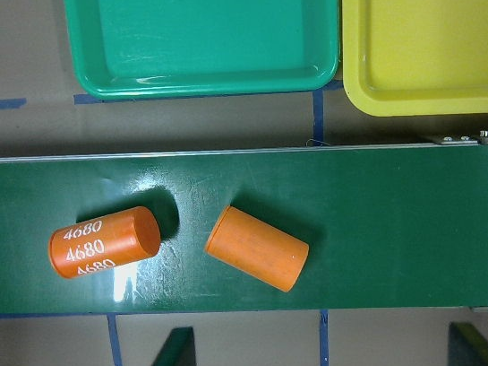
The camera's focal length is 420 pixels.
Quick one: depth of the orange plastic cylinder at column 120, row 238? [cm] 35.2 centimeters.
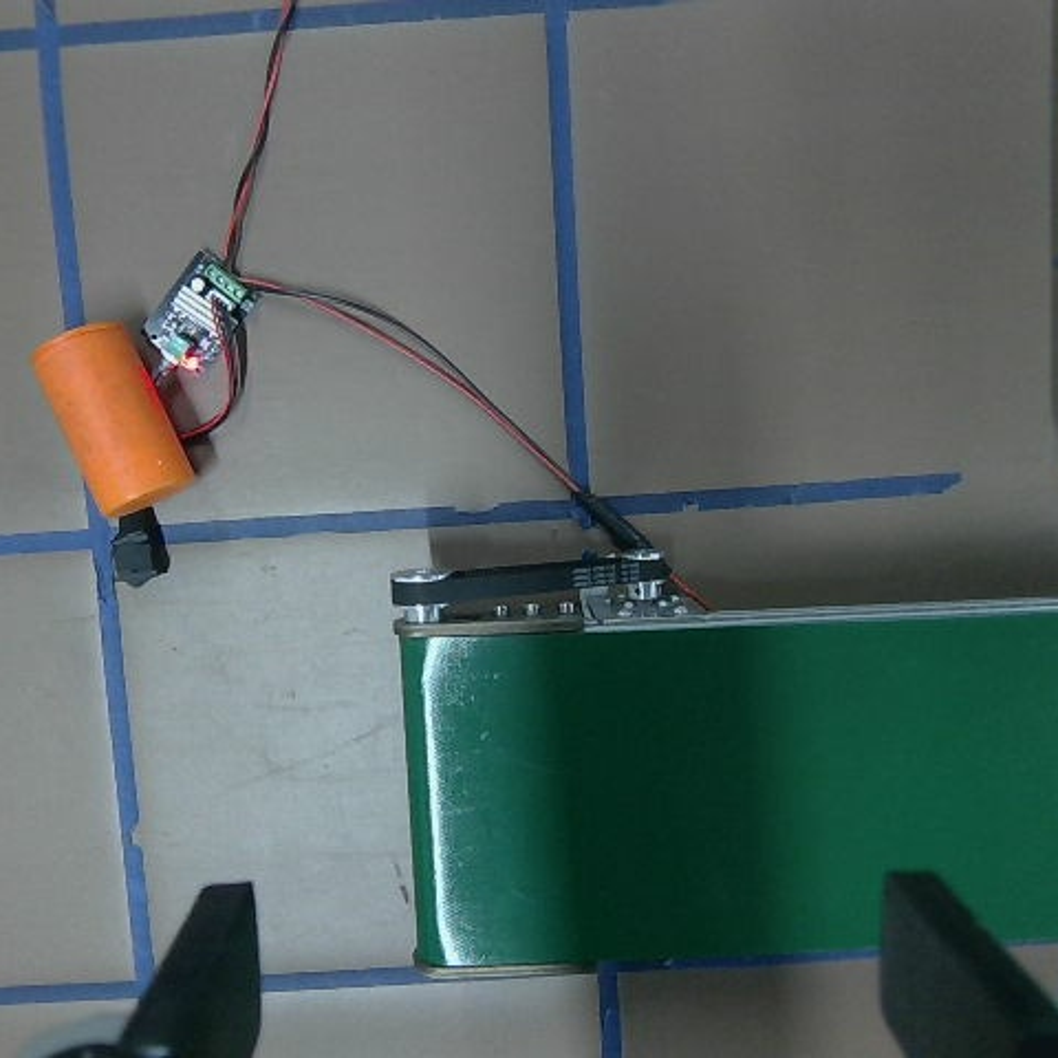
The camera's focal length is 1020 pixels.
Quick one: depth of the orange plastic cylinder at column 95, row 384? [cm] 46.0 centimeters.
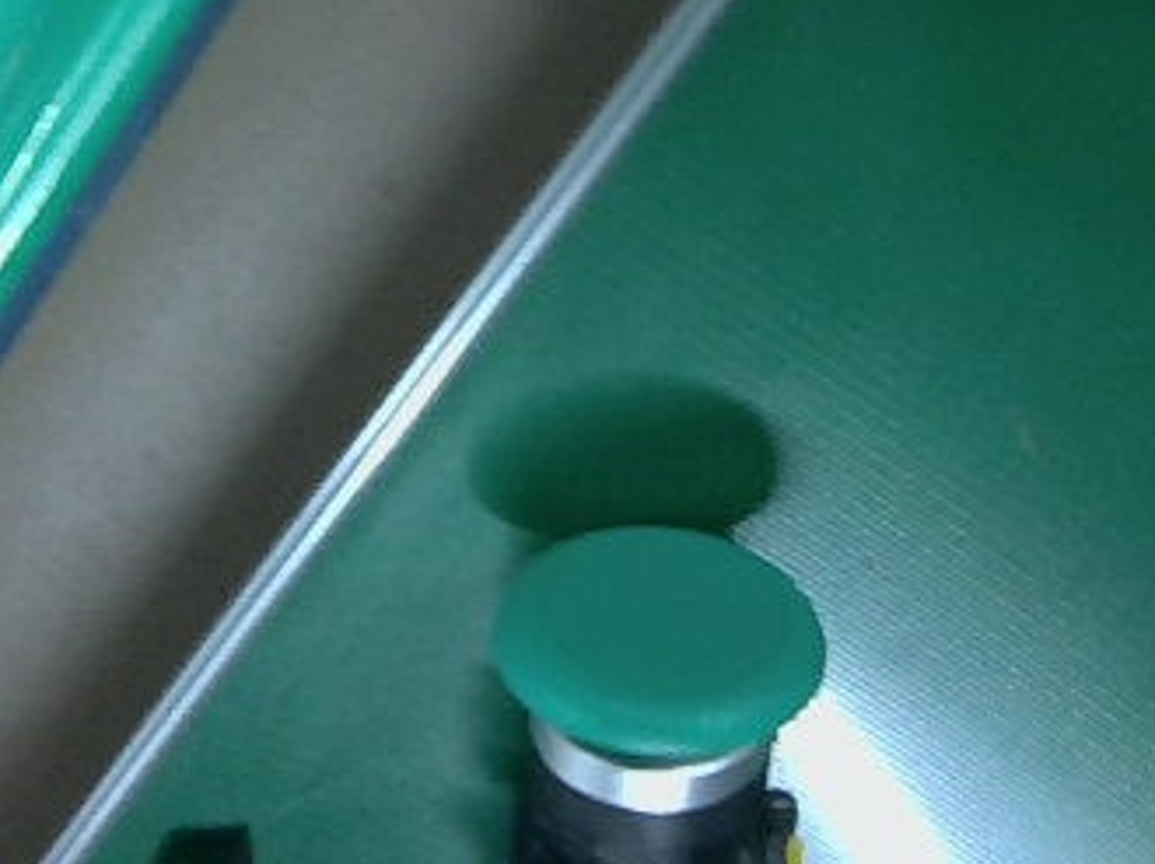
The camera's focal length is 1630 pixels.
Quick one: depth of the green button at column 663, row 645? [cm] 19.1 centimeters.
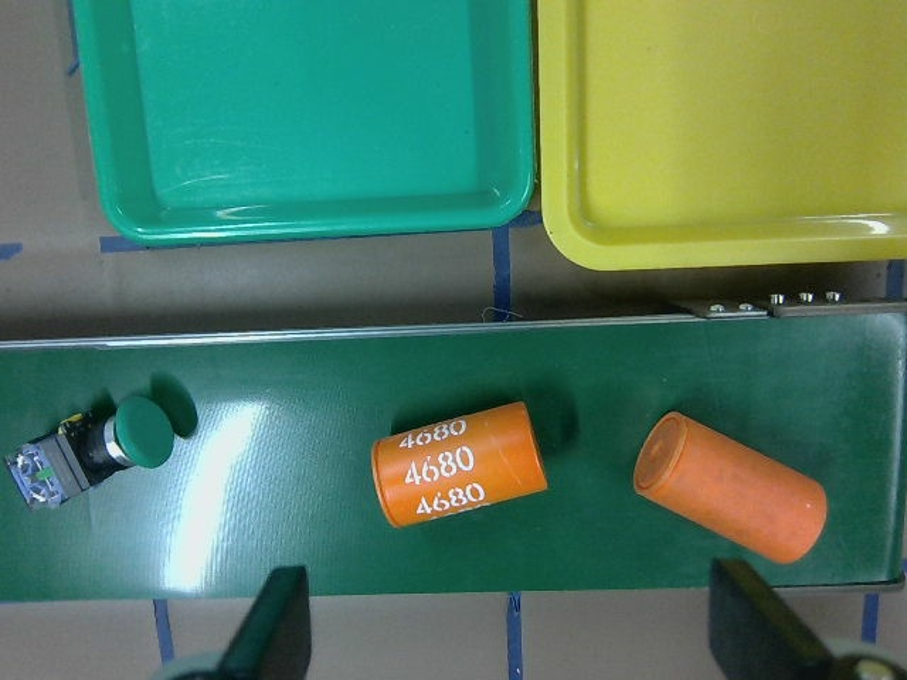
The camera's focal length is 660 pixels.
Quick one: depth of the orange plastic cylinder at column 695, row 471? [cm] 31.3 centimeters.
